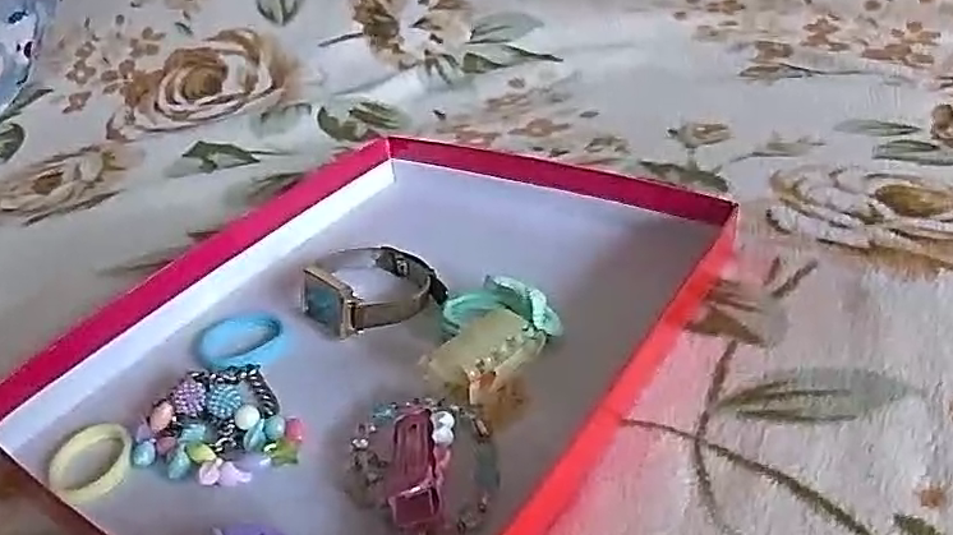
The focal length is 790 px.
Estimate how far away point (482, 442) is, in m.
0.274
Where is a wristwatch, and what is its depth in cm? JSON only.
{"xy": [335, 304], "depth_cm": 33.5}
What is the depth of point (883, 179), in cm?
37.2
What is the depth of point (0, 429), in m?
0.302
